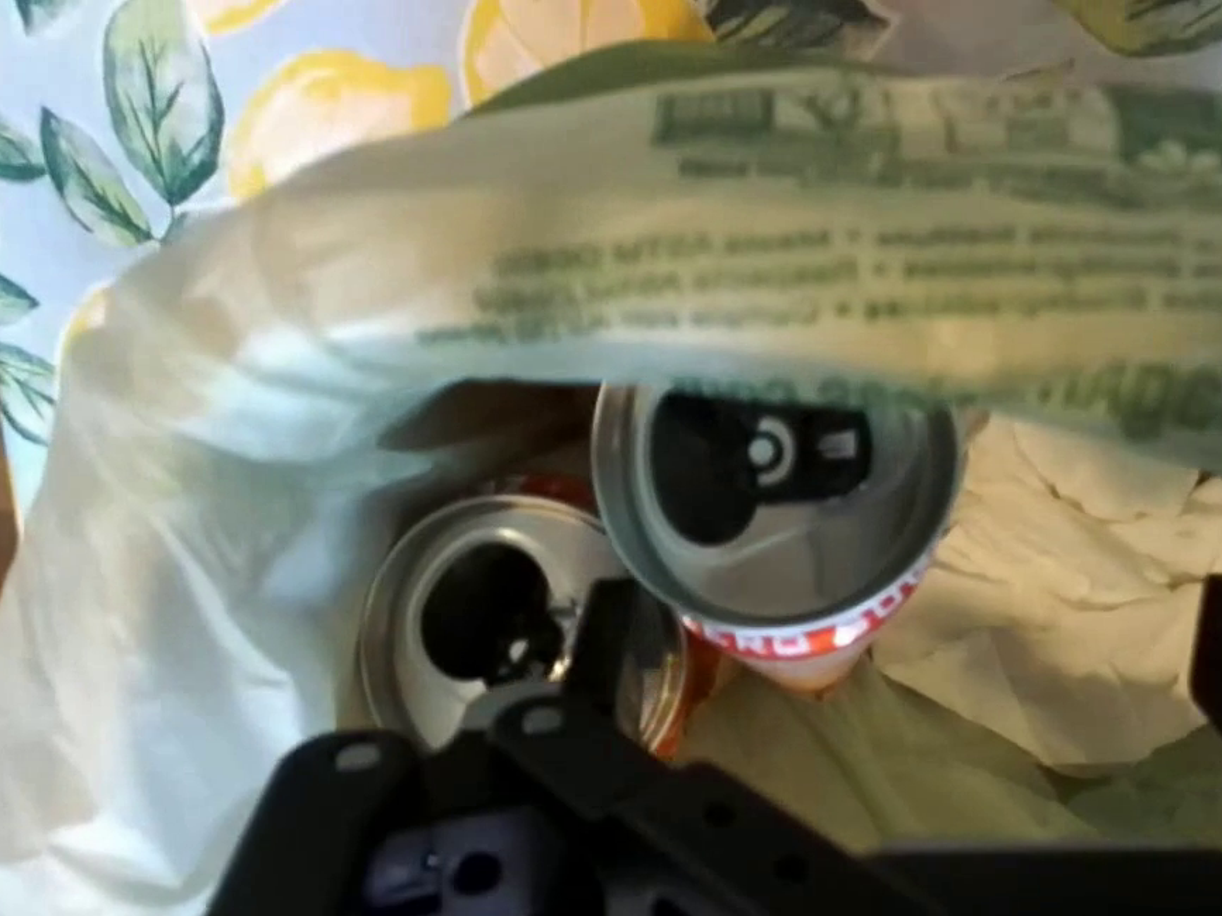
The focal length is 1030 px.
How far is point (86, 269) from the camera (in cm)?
32.4
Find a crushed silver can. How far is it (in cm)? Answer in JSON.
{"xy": [771, 502], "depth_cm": 14.1}
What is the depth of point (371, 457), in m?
0.131
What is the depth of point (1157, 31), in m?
0.260
